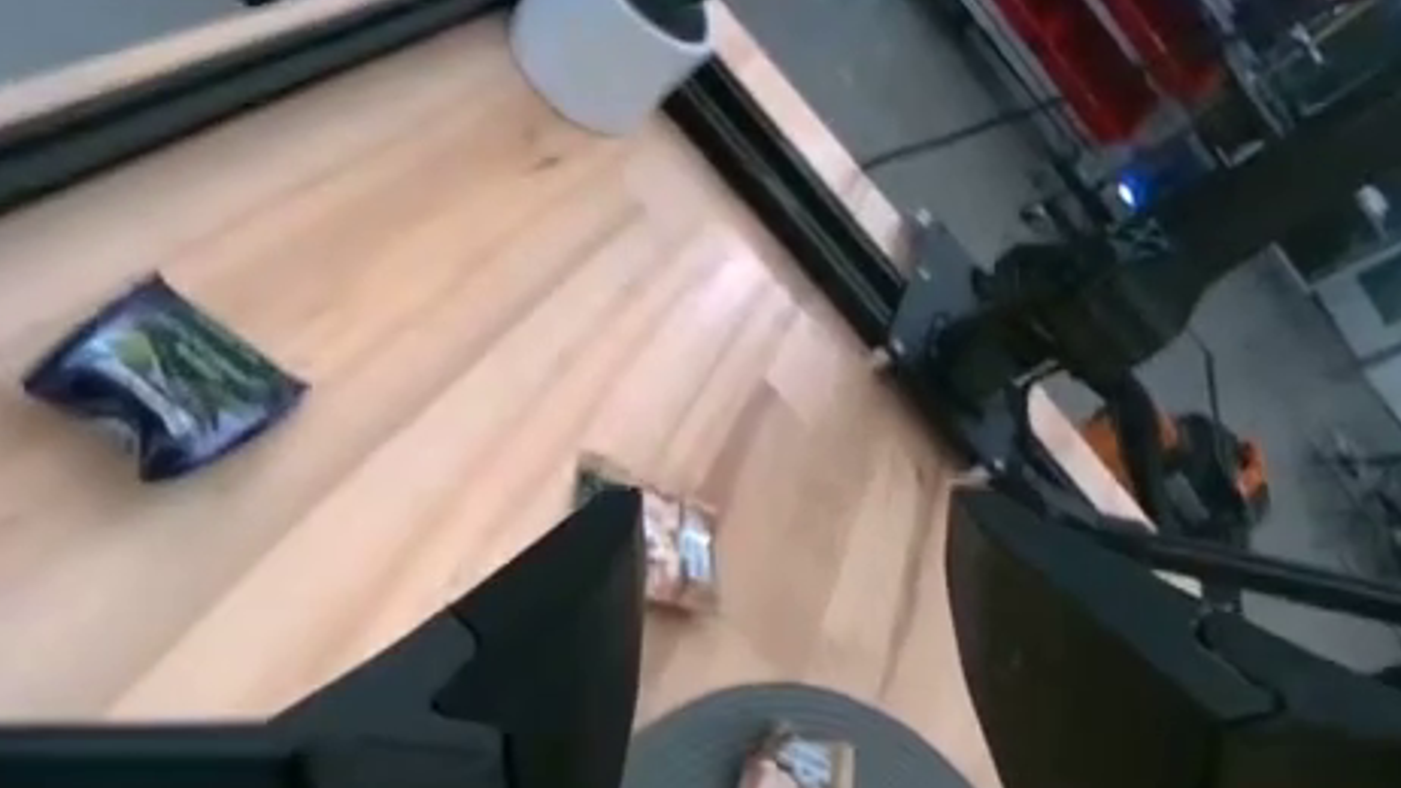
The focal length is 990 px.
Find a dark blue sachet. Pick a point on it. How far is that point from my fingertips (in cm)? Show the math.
Where the fingertips would meet: pixel (802, 538), depth ≈ 11.0 cm
Dark blue sachet: pixel (159, 380), depth ≈ 30.4 cm
Ahead = object depth − fingertip depth = 30.4 − 11.0 = 19.4 cm
Right of the fingertips ≈ -18.2 cm
Down from the fingertips ≈ -1.5 cm
Distance = √(ahead² + right² + down²) = √(19.4² + (-18.2)² + (-1.5)²) = 26.6 cm
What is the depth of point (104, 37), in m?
1.365
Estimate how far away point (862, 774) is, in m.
0.448
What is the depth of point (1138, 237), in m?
0.589
